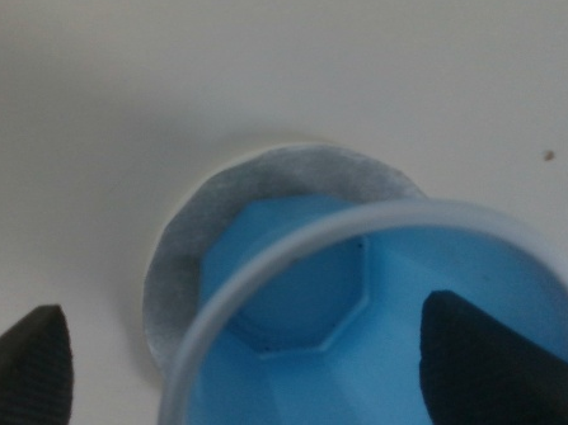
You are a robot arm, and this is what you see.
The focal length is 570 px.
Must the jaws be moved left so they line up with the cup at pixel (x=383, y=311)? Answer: no
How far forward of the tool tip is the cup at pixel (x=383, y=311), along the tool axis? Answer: 37 mm
